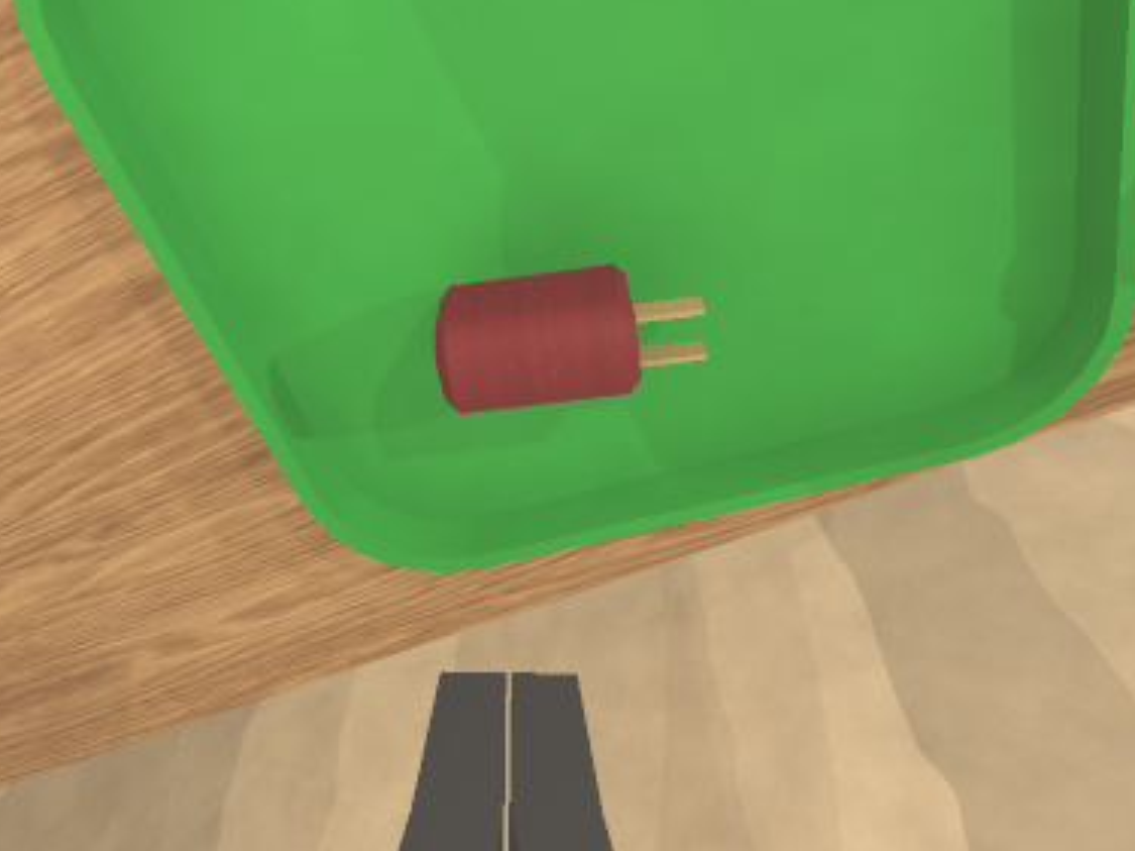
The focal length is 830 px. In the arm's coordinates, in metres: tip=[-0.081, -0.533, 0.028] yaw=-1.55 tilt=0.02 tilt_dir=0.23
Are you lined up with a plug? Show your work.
Plug: at (549, 340)
Where the gripper would land: (514, 388)
Gap right in the image ≈ 0.008 m
Gap up in the image ≈ 0.012 m
Image right, in the arm's axes = (cos(yaw), sin(yaw)) = (cos(-1.55), sin(-1.55)) = (0.021, -1.000)
Image up, in the arm's axes = (-sin(yaw), cos(yaw)) = (1.000, 0.021)
Move = gap right × image right + gap up × image up = 0.008 × (0.021, -1.000) + 0.012 × (1.000, 0.021) = (0.012, -0.008) m
New position = tip + move = (-0.081, -0.533) + (0.012, -0.008) = (-0.069, -0.541) m
Length of the move = √(0.012² + (-0.008)²) = 0.014 m
Lined up (within 0.02 m)? 0.014 < 0.02, so yes
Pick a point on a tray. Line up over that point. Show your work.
Tray: at (652, 13)
Where the gripper would land: (514, 388)
Gap right in the image ≈ 0.030 m
Gap up in the image ≈ 0.077 m
Image right, in the arm's axes = (cos(yaw), sin(yaw)) = (cos(-1.55), sin(-1.55)) = (0.021, -1.000)
Image up, in the arm's axes = (-sin(yaw), cos(yaw)) = (1.000, 0.021)
Move = gap right × image right + gap up × image up = 0.030 × (0.021, -1.000) + 0.077 × (1.000, 0.021) = (0.078, -0.028) m
New position = tip + move = (-0.081, -0.533) + (0.078, -0.028) = (-0.003, -0.561) m
Length of the move = √(0.078² + (-0.028)²) = 0.083 m
Lined up already (within 0.02 m)? 0.083 ≥ 0.02, so no
